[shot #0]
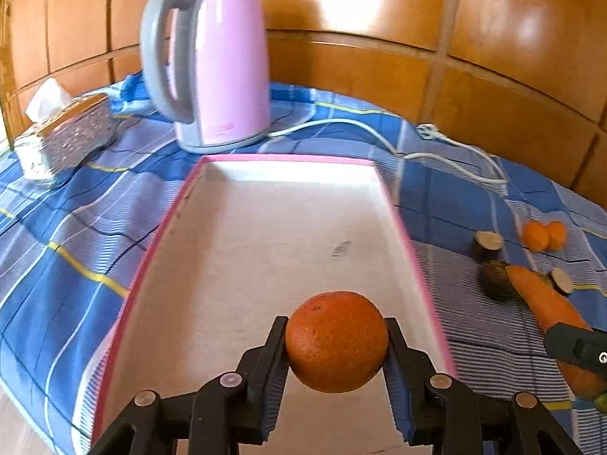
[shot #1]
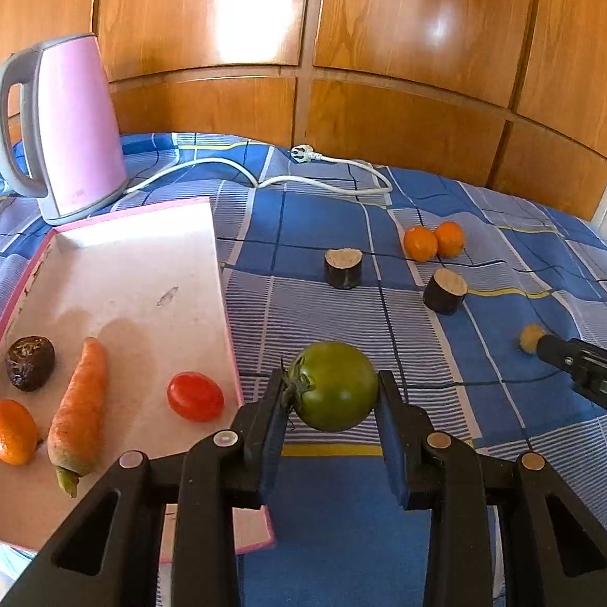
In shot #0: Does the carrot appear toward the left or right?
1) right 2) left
1) right
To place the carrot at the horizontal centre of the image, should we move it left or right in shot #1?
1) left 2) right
2) right
